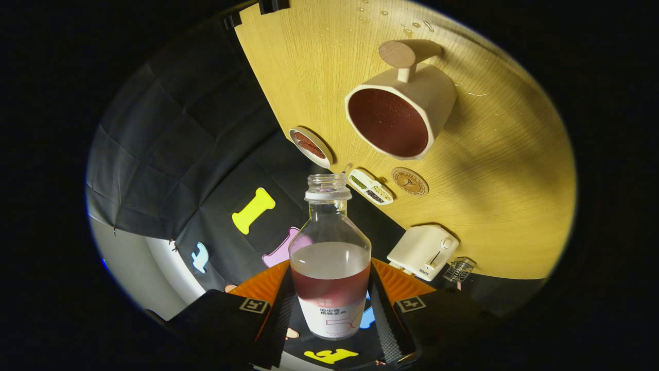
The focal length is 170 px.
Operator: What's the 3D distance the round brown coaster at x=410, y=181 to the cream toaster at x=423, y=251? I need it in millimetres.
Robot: approximately 222 millimeters
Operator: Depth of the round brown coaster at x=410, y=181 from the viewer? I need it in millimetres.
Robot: approximately 385 millimeters
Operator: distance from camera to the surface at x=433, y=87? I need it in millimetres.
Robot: approximately 95 millimeters
